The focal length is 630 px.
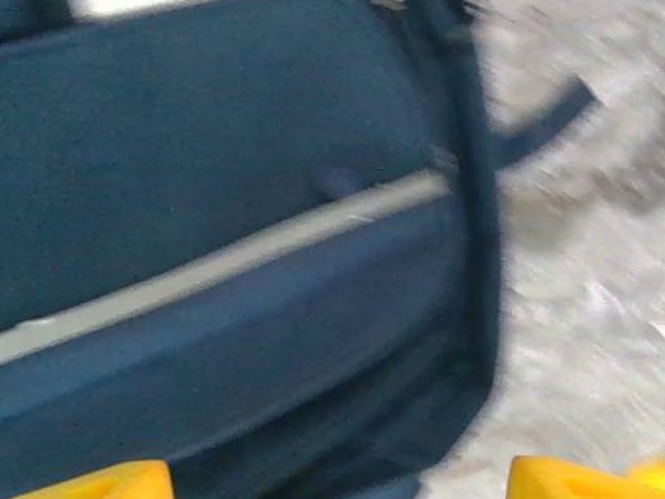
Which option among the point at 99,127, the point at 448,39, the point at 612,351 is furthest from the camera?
the point at 612,351

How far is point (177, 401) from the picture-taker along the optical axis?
0.23m

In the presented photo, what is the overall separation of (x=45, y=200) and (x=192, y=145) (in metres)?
0.06

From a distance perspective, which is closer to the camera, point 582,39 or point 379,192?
point 379,192

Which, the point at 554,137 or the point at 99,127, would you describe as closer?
the point at 99,127

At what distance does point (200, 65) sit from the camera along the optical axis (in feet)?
0.88

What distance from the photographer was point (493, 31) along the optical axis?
1.367 feet

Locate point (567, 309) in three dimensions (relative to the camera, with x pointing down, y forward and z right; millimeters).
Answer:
(37, 385, 143)

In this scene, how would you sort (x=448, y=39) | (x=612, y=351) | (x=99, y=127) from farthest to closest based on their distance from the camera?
1. (x=612, y=351)
2. (x=448, y=39)
3. (x=99, y=127)

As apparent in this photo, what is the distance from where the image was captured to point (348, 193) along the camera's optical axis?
27.0 cm

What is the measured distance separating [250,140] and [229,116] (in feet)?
0.04

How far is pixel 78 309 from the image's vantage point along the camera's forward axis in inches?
8.77

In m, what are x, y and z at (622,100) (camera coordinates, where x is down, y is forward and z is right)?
(-0.105, 0.445, 0.204)

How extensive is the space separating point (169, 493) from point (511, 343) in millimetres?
300

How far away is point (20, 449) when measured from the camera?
209mm

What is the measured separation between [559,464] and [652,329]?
1.199ft

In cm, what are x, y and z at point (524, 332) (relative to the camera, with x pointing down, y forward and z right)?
(4.9, 37.0, 11.2)

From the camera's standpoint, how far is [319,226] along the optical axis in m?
0.26

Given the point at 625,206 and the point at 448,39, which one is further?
the point at 625,206

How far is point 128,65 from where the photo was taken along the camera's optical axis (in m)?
0.26

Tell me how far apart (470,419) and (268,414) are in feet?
0.27

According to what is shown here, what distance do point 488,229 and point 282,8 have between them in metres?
0.14

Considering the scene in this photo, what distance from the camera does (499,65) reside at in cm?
41.1
